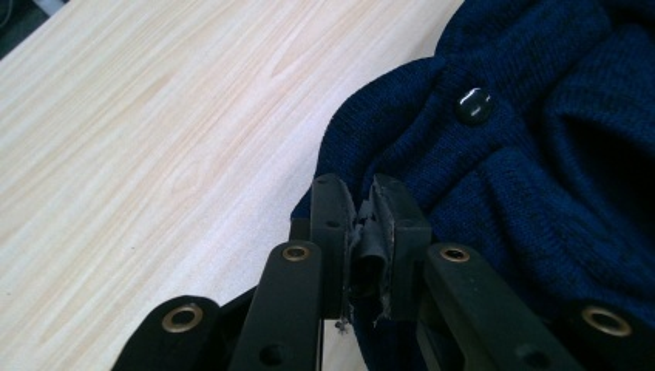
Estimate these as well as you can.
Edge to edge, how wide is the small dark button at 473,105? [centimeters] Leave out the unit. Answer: 1.0
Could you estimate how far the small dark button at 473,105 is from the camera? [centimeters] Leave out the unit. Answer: 9.6
